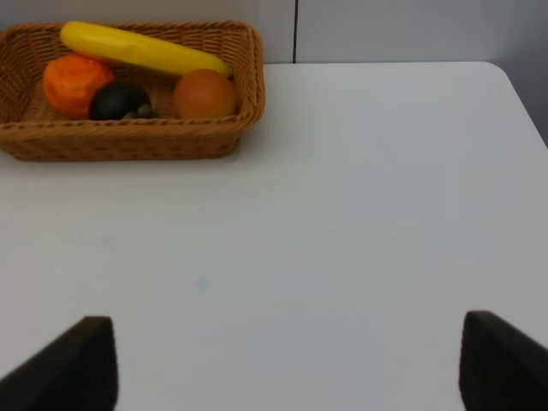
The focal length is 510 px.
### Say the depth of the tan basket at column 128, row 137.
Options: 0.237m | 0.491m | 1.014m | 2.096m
0.491m

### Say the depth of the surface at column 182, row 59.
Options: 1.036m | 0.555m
0.555m

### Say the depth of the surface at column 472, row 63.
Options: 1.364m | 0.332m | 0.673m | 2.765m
0.673m

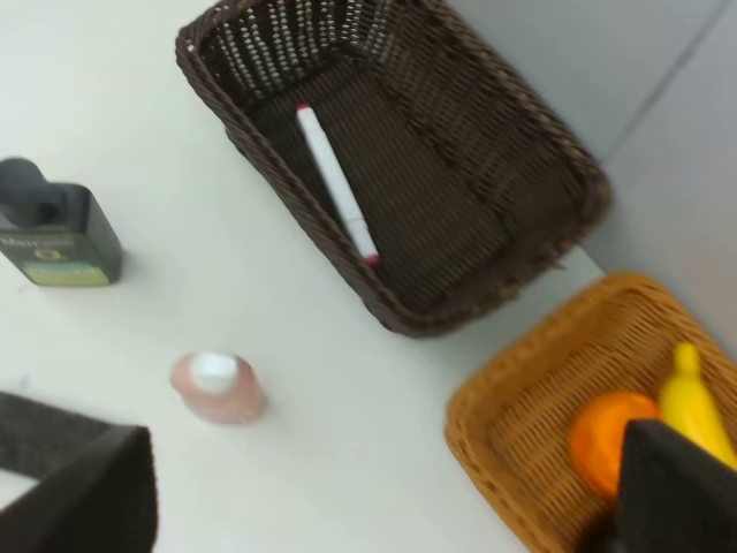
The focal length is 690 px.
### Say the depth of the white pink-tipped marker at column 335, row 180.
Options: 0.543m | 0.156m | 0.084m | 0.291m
0.543m

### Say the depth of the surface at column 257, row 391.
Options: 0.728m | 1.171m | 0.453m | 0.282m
0.453m

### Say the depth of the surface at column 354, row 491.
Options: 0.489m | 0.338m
0.489m

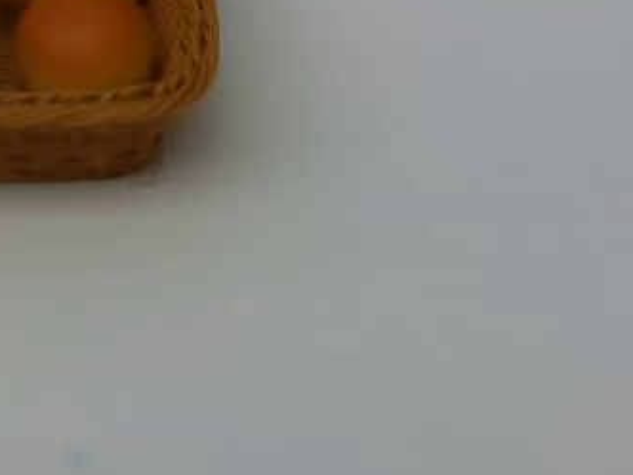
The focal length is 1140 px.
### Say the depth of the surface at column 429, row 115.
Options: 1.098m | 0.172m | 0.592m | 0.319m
0.592m

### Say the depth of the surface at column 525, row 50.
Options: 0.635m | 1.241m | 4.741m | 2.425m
0.635m

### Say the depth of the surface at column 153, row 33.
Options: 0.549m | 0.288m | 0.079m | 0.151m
0.549m

